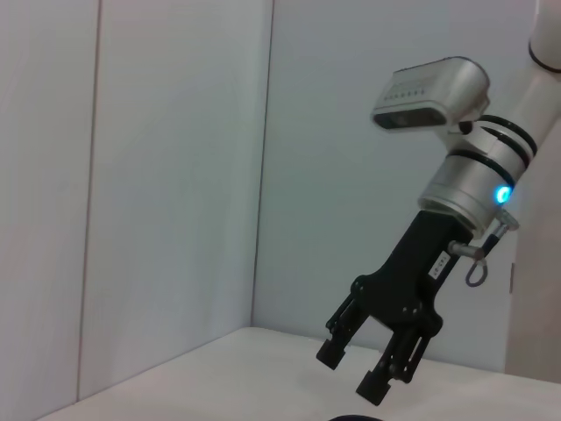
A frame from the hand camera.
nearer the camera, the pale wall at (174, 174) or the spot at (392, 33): The pale wall at (174, 174)
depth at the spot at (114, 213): 55 cm
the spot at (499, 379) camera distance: 72 cm
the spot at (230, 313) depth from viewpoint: 82 cm
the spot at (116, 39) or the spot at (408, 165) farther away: The spot at (408, 165)
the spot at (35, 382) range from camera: 48 cm
